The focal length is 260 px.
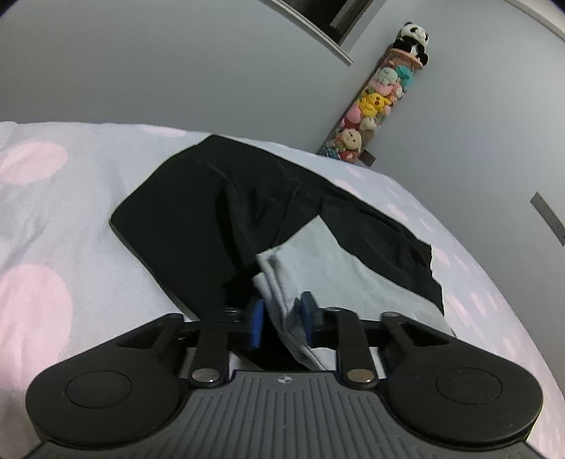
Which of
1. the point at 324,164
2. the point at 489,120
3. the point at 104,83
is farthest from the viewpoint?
the point at 489,120

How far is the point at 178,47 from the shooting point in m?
0.759

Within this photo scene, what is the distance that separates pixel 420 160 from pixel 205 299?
5.654 ft

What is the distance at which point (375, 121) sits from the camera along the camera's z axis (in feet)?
5.135

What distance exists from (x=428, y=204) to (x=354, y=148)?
23.81 inches

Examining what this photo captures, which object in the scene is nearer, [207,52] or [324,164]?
[324,164]

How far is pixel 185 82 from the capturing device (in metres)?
0.892

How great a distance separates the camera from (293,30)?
978mm

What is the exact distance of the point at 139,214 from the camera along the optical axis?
0.175m

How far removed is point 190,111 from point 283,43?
0.531 m

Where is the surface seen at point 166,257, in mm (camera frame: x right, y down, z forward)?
(-79, 15, 163)

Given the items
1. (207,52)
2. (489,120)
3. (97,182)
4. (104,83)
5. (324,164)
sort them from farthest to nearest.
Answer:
(489,120), (207,52), (104,83), (324,164), (97,182)

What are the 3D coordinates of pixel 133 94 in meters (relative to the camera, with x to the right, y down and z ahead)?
(-0.582, -0.532, 0.787)

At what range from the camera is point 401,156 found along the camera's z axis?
62.95 inches

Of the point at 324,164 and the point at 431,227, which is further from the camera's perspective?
the point at 431,227

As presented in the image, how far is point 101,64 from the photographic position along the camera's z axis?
0.615m

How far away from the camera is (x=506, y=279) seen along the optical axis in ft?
4.150

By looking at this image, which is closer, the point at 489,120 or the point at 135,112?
the point at 135,112

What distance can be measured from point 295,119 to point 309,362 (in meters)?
1.468

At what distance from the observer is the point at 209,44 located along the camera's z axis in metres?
0.822

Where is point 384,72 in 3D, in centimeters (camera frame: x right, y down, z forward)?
(61.6, -103.0, 139.5)

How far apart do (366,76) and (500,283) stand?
160.3cm

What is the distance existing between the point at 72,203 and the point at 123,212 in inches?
1.69
